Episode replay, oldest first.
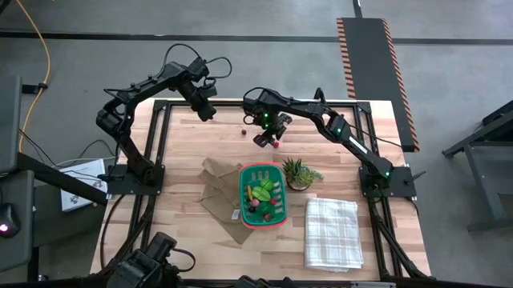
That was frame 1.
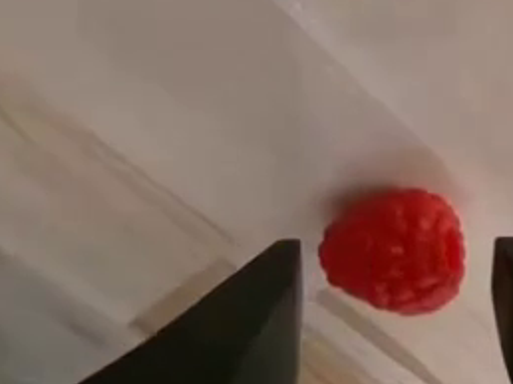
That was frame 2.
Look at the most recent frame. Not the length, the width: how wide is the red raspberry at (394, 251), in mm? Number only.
28
